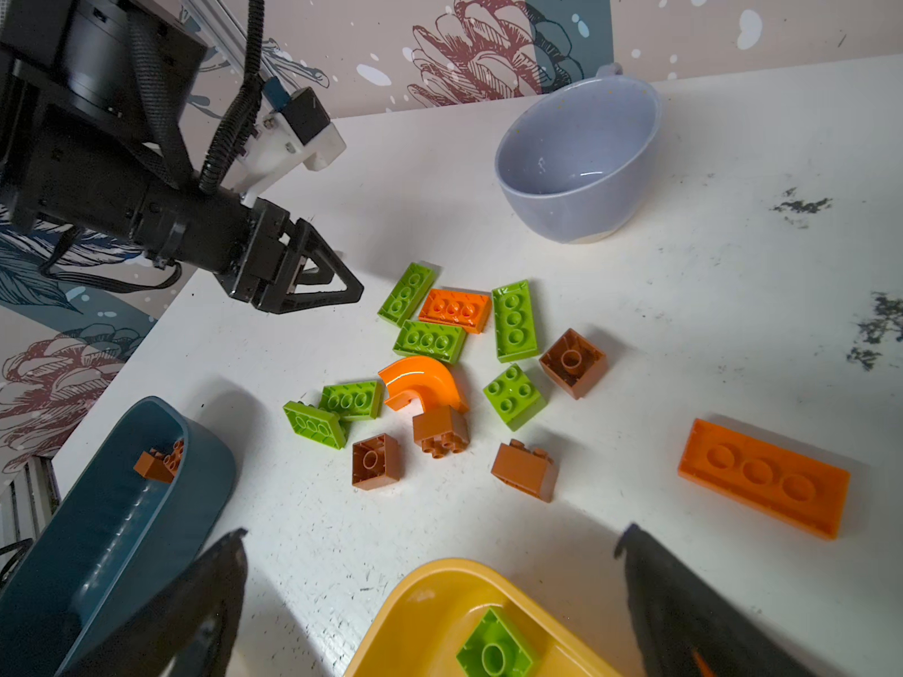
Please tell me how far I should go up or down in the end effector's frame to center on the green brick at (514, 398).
down: 7.2 cm

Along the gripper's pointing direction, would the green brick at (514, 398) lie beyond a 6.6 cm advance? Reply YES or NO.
YES

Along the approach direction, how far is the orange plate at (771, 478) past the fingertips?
7.7 cm

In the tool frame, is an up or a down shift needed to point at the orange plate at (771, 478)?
down

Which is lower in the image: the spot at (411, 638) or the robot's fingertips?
the spot at (411, 638)

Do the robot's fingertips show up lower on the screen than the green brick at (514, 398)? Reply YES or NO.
YES

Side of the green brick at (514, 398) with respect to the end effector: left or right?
right

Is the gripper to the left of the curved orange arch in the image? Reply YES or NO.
NO

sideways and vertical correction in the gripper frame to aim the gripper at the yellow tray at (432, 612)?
left: 0.1 cm / down: 14.5 cm

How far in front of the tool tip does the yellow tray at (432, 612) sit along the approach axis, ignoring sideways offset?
6.6 cm

